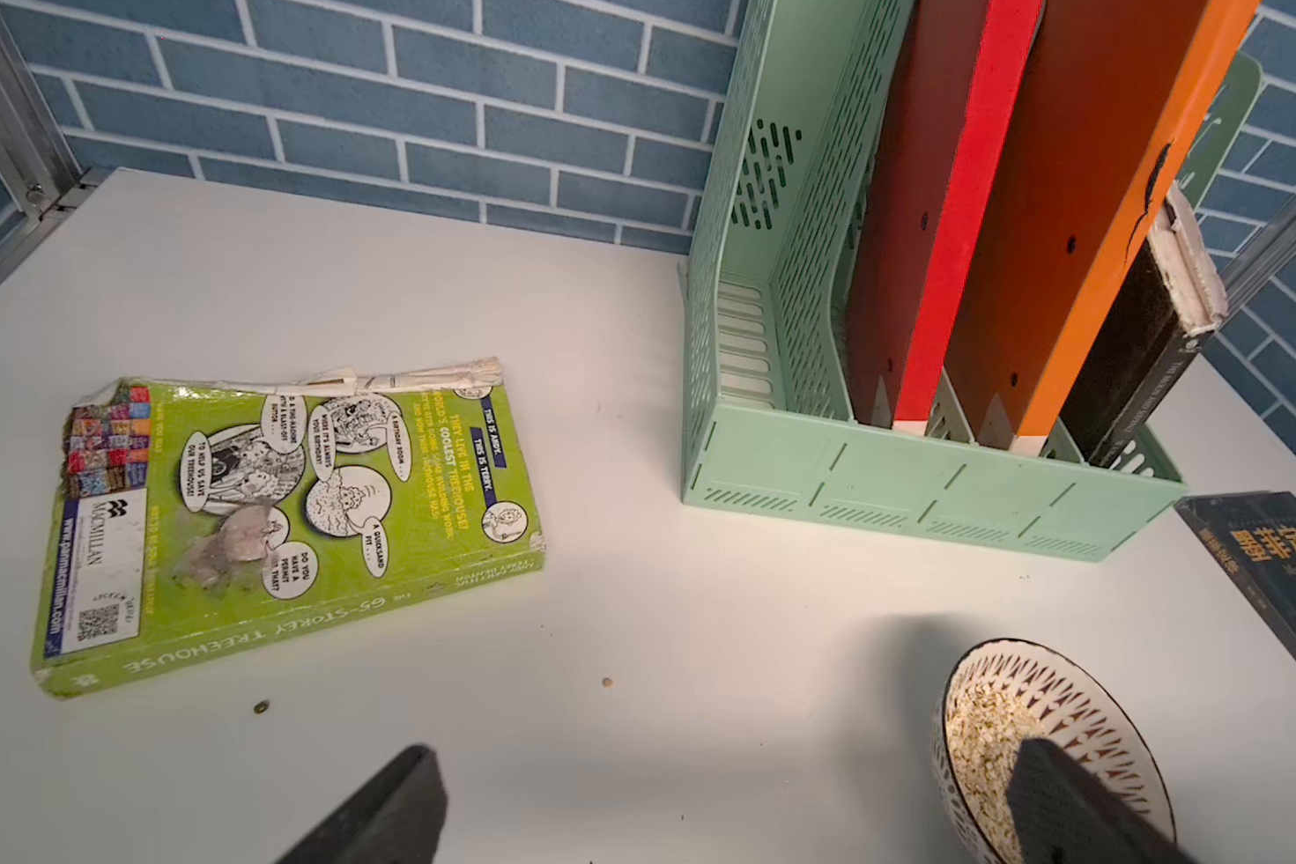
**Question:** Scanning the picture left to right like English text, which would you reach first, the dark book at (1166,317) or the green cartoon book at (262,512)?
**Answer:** The green cartoon book.

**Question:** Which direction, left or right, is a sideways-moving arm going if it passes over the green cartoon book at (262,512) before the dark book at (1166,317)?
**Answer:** Right.

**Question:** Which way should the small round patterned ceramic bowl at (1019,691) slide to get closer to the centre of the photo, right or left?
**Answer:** Left.

